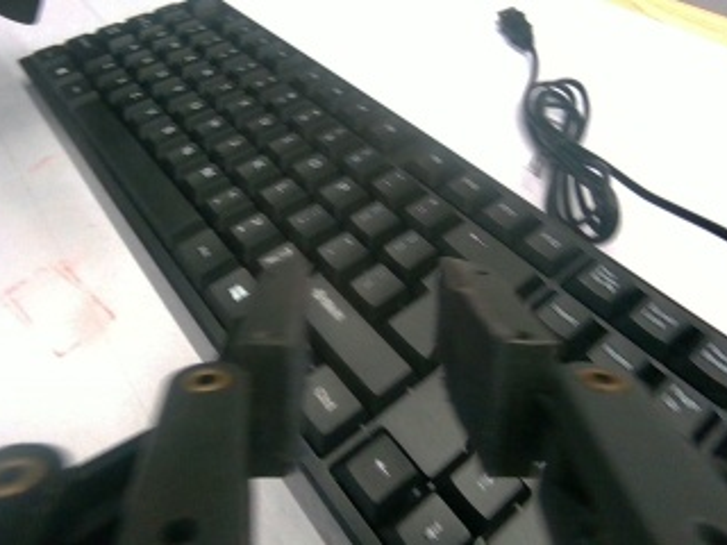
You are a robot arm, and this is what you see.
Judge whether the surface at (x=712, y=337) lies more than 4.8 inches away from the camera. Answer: Yes.
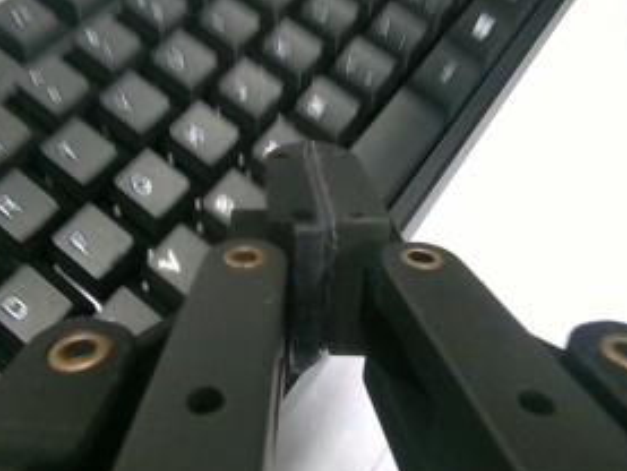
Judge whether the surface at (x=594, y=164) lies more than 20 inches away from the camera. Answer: No.
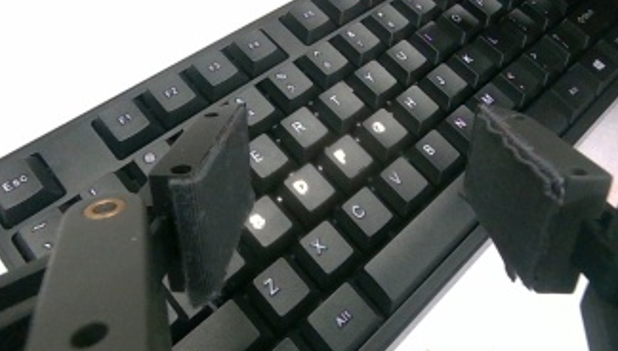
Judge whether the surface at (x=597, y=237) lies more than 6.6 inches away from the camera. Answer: No.
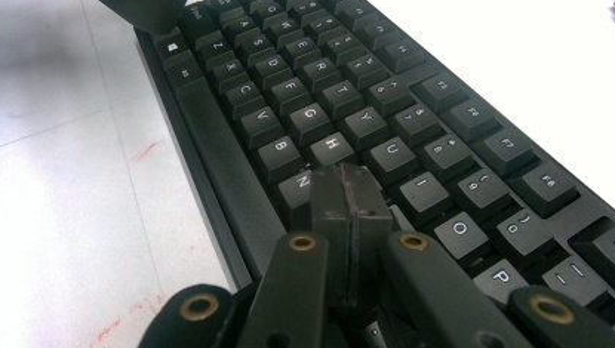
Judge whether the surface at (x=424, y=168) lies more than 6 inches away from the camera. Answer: No.
